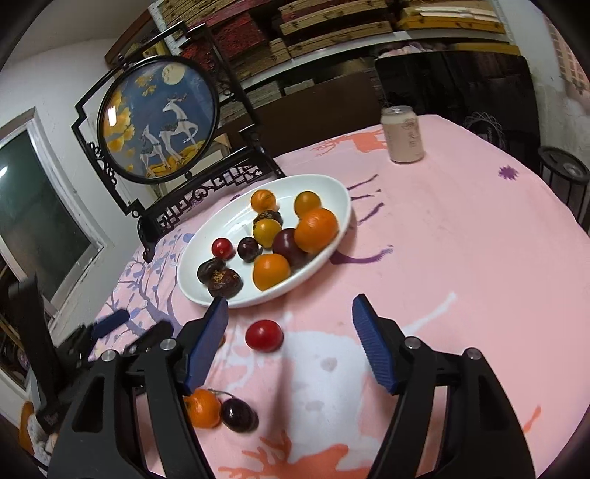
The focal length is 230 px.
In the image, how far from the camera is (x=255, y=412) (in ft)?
0.474

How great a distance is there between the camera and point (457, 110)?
1.530 m

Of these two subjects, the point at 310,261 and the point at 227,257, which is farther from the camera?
the point at 227,257

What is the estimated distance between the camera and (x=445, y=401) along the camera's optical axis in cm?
9.5

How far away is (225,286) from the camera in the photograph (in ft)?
0.791

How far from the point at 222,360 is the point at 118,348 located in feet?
0.810

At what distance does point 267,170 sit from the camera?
0.517 metres

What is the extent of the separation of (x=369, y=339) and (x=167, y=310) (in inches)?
11.91

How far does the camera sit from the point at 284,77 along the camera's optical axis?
3.198 feet

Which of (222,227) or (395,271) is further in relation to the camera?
(222,227)

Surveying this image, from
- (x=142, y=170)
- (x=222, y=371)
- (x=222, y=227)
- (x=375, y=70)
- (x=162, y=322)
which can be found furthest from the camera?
(x=375, y=70)

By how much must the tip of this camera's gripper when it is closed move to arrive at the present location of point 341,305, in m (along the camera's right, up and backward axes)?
(0.044, -0.022, -0.068)

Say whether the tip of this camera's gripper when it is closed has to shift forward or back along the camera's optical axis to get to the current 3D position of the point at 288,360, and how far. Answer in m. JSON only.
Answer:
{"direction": "forward", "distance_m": 0.045}

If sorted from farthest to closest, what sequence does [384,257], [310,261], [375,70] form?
[375,70] → [310,261] → [384,257]

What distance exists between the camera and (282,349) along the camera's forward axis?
0.607ft

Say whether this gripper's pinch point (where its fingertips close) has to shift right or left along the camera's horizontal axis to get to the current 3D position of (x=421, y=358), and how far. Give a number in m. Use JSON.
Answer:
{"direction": "right", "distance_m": 0.046}

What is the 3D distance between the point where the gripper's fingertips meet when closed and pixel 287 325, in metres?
0.085

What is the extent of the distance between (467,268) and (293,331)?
17.0 centimetres

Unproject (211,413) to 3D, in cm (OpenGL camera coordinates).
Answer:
(-6.6, -14.3, -13.8)

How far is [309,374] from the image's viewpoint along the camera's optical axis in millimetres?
158

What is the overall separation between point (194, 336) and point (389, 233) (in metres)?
0.220

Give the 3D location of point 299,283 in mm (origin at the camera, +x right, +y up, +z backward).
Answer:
(8, -40, -214)

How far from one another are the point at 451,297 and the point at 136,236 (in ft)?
5.173

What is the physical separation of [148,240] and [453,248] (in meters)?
0.604

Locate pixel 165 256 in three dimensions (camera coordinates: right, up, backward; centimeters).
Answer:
(-27.5, -3.5, -44.0)

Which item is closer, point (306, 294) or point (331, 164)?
point (306, 294)

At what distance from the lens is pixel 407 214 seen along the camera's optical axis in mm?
244
